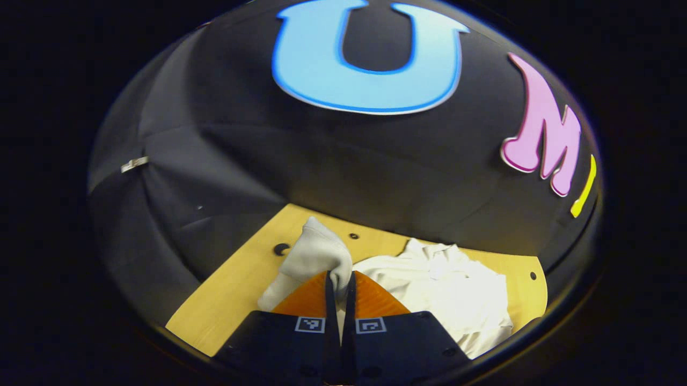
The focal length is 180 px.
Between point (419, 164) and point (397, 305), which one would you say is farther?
point (419, 164)

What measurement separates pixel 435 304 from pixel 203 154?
0.72m

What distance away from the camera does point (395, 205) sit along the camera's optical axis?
371 mm

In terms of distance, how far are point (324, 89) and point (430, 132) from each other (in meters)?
0.19

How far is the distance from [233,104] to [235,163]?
0.19m

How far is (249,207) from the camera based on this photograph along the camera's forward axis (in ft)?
1.61

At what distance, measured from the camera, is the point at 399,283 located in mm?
295

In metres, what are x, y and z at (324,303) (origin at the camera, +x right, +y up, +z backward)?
(-0.011, -0.073, -0.084)

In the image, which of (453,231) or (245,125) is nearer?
(245,125)

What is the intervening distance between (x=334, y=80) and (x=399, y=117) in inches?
4.86

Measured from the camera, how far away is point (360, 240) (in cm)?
43.0

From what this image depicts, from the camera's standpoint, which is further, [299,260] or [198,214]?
[198,214]

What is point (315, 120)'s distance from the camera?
274 millimetres

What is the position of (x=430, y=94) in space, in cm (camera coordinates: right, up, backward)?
(12.8, 17.3, -18.6)

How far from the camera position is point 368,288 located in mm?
106

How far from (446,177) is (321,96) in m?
0.27

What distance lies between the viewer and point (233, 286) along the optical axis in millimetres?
244

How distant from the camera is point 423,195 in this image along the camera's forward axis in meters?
0.33

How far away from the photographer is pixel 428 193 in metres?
0.32

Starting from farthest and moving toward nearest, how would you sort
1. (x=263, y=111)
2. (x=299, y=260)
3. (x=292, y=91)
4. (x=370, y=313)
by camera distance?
(x=263, y=111)
(x=292, y=91)
(x=299, y=260)
(x=370, y=313)

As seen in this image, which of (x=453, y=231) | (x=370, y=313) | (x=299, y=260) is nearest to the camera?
(x=370, y=313)

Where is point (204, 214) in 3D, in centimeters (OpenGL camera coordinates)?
(-46.1, -6.7, -42.8)

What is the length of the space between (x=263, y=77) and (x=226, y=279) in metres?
0.46
